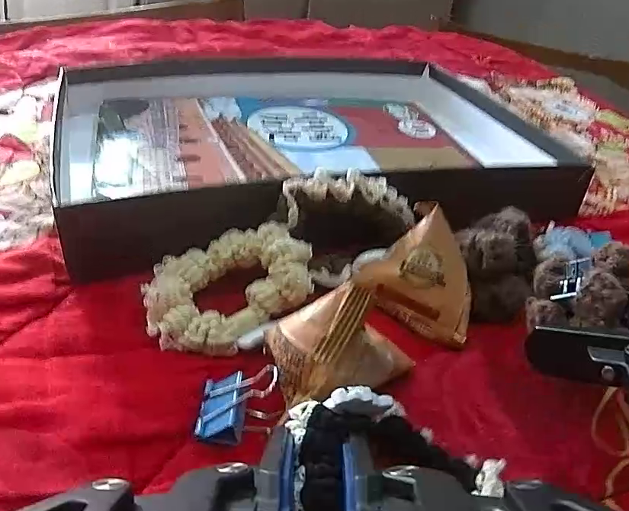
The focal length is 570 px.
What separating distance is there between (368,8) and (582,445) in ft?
5.139

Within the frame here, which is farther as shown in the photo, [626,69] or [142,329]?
[626,69]

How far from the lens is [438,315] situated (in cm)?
23.5

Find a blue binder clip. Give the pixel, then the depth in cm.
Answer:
[222, 413], 18.8 cm

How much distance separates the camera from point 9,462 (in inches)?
6.32

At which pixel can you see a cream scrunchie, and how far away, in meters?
(216, 294), 0.243 meters

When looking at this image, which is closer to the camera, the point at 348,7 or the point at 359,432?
the point at 359,432

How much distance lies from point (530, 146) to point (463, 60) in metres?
0.325

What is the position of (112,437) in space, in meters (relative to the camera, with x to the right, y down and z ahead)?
(-0.069, 0.060, 0.176)

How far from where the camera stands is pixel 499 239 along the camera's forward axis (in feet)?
0.800

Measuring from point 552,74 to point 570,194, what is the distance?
412 millimetres

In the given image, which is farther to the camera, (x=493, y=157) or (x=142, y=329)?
(x=493, y=157)

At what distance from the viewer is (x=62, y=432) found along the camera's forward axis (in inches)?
6.85

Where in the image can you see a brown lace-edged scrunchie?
(344, 210)

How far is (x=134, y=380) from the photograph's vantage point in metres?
0.201

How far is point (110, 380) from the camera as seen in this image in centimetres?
19.8

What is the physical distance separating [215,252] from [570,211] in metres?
0.242

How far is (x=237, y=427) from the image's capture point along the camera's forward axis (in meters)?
0.184

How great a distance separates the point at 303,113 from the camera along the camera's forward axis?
42.9cm

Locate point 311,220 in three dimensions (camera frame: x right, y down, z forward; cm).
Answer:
(-0.1, -1.6, 25.9)
